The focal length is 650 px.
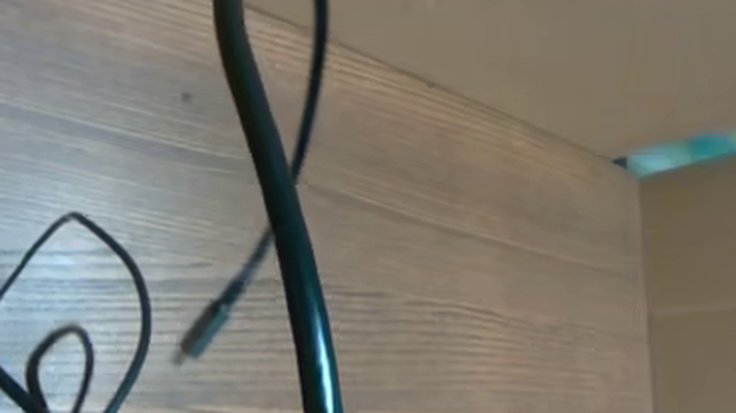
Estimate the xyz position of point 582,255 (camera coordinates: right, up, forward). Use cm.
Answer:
(29.3, -6.8, 89.6)

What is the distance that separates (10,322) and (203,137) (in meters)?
0.22

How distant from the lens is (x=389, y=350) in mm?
653

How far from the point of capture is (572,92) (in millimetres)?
796

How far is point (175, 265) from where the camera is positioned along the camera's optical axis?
0.53m

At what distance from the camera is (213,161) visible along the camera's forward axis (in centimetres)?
57.6

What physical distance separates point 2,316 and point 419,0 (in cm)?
45.3

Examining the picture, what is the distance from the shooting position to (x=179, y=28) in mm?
585

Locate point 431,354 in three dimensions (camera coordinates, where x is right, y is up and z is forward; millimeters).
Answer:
(67, -159, 686)

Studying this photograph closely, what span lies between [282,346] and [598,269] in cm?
52.4

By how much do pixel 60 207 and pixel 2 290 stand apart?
0.247ft

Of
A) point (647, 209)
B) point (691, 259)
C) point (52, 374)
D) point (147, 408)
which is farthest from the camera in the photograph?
point (647, 209)

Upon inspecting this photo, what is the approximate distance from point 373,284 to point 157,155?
249mm

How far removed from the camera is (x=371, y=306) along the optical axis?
650 millimetres

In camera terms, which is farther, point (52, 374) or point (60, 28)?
point (60, 28)

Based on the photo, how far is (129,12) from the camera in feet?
1.83

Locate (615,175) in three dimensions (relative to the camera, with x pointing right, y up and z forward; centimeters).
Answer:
(37.3, 4.5, 99.5)

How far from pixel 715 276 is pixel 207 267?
72.1cm

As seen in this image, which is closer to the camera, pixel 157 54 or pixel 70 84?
pixel 70 84

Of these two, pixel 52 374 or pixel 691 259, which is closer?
pixel 52 374

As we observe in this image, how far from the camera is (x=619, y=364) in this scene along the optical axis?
0.90 m

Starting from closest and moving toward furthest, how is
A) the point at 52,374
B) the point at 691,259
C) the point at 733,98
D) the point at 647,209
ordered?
the point at 52,374, the point at 733,98, the point at 691,259, the point at 647,209

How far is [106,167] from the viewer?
1.684ft
